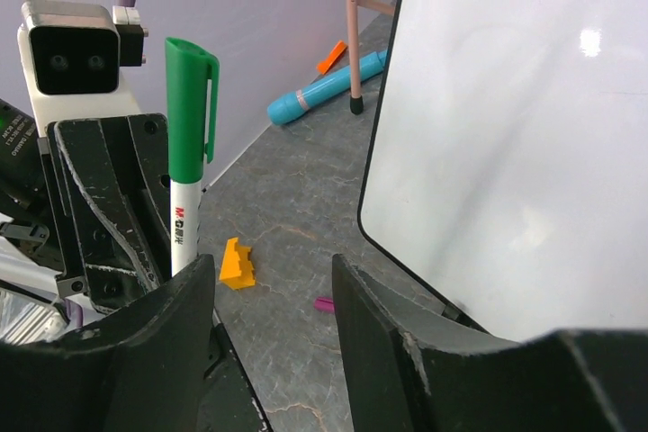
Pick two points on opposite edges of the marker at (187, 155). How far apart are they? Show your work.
Real size ≈ 1.3 cm
Edge pixels: (170, 156), (213, 155)
Size in pixels = √((213 - 170)² + (156 - 155)²) = 43 px
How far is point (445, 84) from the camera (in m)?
0.306
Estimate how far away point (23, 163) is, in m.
0.260
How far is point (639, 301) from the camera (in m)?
0.211
